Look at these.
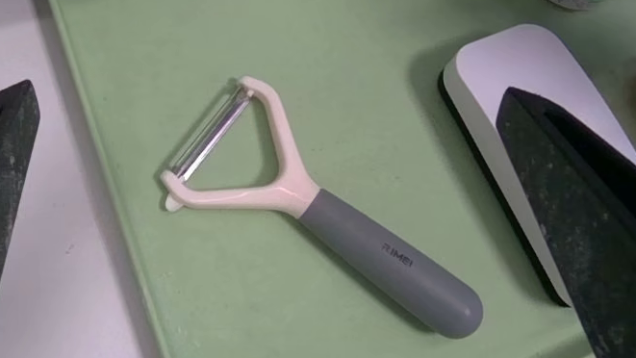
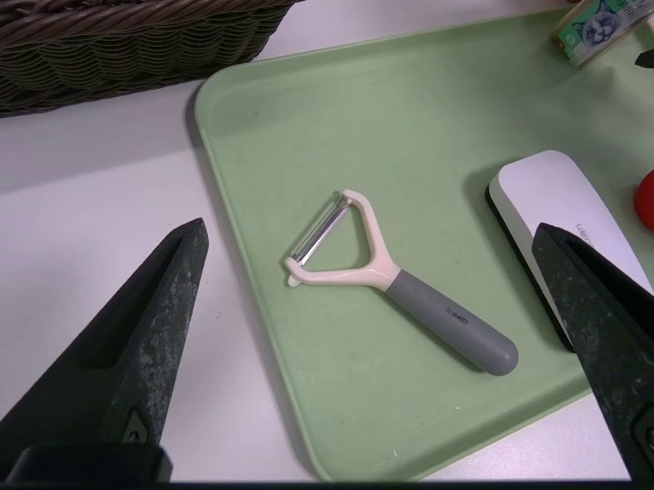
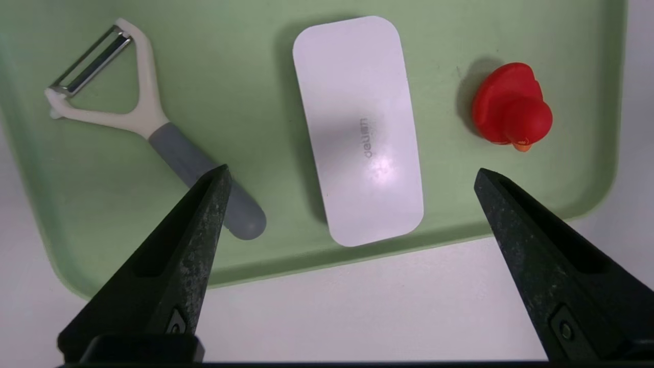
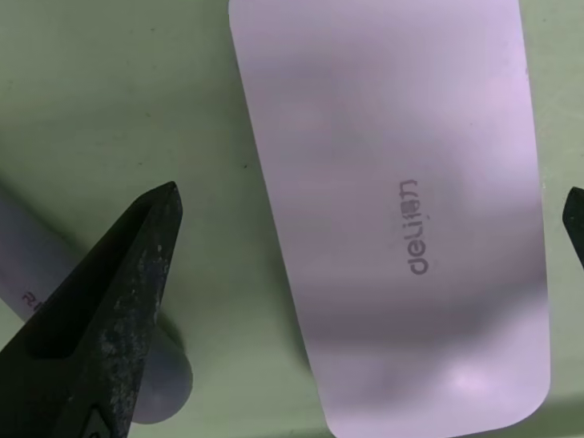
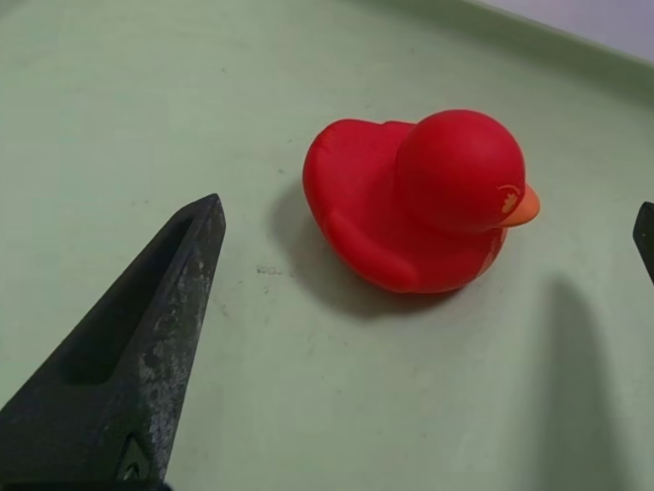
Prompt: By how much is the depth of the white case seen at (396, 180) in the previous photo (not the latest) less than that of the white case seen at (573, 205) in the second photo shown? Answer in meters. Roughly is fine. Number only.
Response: 0.16

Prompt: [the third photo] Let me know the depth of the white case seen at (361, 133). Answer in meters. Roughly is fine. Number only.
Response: 0.18

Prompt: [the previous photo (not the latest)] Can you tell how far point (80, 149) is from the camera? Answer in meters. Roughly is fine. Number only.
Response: 0.15

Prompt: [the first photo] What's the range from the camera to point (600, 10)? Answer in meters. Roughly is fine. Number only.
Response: 0.36

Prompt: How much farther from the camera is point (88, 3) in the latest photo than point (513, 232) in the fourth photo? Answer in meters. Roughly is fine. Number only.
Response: 0.07

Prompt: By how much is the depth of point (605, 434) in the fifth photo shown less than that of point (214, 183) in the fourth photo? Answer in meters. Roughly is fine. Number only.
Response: 0.03

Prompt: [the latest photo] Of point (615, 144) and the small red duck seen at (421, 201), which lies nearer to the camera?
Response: small red duck seen at (421, 201)

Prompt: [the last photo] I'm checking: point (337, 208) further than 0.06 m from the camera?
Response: Yep.

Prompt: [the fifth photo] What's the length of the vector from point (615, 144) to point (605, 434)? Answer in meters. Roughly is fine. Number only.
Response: 0.09

